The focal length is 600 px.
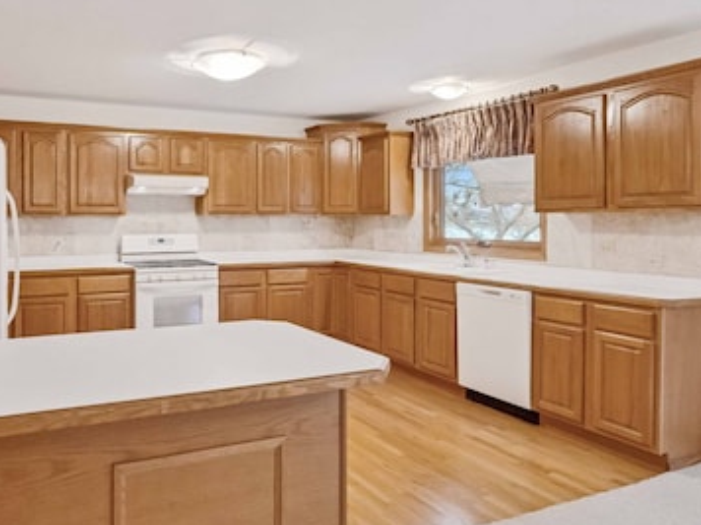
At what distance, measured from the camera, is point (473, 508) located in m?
2.84

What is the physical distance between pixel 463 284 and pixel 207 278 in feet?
6.68

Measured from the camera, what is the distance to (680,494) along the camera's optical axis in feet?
10.2

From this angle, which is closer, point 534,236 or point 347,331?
point 534,236

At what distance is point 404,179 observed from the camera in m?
5.72

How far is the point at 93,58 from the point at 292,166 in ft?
8.08

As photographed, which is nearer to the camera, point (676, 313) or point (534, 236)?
point (676, 313)

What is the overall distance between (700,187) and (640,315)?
723 mm

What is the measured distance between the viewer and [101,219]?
505 cm

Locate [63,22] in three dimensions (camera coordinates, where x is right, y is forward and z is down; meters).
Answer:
(-1.52, 2.91, -1.28)

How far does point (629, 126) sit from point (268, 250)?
3422 millimetres

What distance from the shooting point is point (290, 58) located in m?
3.79

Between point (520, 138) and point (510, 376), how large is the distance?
1.70 meters

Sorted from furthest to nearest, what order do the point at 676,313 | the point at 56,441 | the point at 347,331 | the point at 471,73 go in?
the point at 347,331 → the point at 471,73 → the point at 676,313 → the point at 56,441

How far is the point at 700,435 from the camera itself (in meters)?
3.55

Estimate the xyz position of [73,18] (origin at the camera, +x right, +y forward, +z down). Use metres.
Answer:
(-1.44, 2.86, -1.28)

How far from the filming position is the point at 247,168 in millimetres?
5521

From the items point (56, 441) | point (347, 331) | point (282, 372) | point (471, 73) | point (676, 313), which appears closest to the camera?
point (56, 441)

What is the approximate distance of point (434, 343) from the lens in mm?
4707

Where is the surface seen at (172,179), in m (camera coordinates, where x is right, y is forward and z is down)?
(-1.57, 5.03, -0.73)

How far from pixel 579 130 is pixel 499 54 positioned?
682 millimetres

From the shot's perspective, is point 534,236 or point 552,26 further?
point 534,236

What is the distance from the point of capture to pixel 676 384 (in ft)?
11.2
